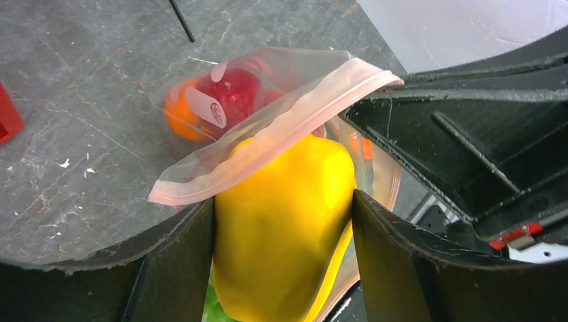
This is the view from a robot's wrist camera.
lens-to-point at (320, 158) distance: 12.7cm
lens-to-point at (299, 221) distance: 12.0cm
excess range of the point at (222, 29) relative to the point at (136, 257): 38.4cm
